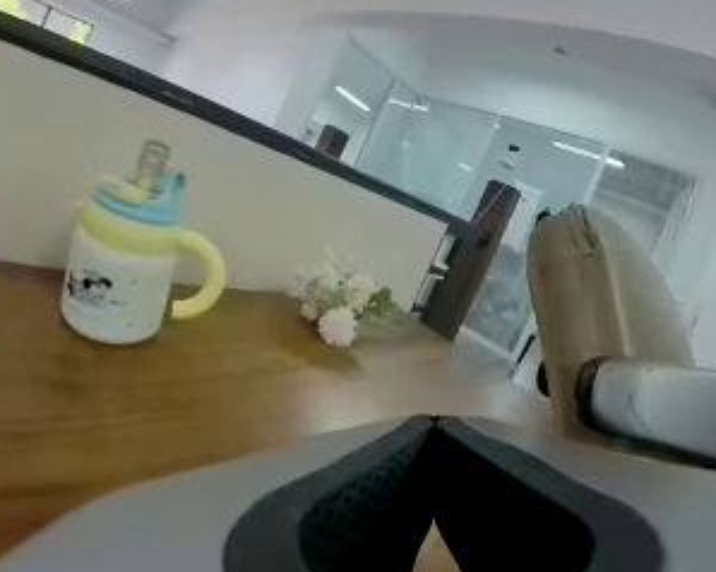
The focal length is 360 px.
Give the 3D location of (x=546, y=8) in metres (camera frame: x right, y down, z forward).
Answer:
(0.915, -1.417, 1.354)

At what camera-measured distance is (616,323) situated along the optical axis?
0.376 ft

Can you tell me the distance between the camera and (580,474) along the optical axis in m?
0.066

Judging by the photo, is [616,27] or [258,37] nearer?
[616,27]

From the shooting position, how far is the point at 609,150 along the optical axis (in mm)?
2696

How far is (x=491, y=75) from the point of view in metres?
3.220

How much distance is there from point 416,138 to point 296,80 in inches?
62.23

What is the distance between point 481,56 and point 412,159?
1411 mm

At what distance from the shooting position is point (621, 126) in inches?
98.86

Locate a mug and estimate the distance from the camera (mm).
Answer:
(133, 267), 354 mm

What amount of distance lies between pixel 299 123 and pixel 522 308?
2.767 m

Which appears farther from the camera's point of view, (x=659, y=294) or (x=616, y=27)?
(x=616, y=27)

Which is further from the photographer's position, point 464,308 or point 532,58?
point 532,58

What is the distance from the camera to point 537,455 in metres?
0.079

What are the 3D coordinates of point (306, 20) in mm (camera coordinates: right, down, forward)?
(-543, -2288, 2711)

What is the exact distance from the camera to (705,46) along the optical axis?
891mm

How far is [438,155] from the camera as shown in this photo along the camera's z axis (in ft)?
12.380

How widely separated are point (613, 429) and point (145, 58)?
621.6 cm
